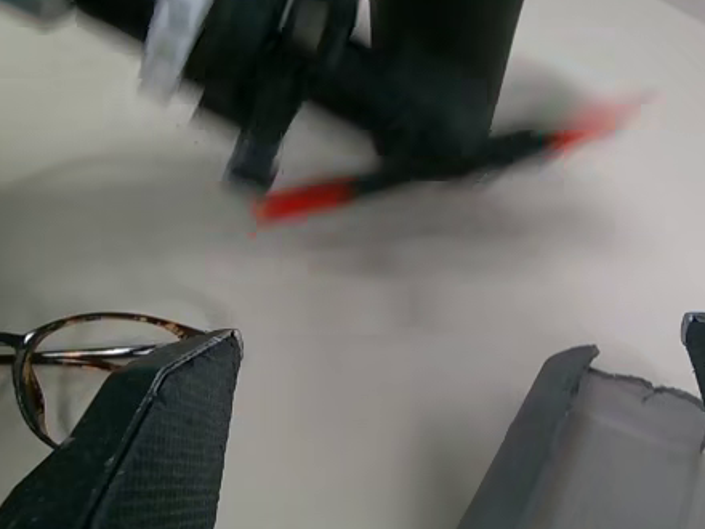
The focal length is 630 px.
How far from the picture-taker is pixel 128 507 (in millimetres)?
63

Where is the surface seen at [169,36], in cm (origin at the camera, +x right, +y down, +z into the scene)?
(-4.5, -5.7, 16.5)

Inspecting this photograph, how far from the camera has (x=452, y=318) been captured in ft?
0.763

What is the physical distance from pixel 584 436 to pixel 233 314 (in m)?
0.130

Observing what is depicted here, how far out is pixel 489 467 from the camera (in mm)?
191

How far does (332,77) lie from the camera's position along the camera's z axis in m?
0.204

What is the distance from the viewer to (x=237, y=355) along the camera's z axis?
0.106 metres

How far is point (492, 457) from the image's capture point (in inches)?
7.60

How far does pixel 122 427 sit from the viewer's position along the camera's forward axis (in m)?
0.067

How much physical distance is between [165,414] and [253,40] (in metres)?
0.131

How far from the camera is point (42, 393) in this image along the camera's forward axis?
21.2cm

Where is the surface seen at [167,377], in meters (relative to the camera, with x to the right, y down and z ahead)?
(-0.022, 0.013, 0.075)

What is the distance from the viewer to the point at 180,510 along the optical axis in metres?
0.074

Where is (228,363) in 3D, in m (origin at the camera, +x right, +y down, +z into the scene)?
(-0.019, 0.015, 0.099)

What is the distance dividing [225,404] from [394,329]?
0.455ft

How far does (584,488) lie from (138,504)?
15.9 centimetres

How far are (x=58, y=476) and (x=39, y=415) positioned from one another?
0.164 m

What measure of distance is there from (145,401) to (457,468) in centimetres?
14.0
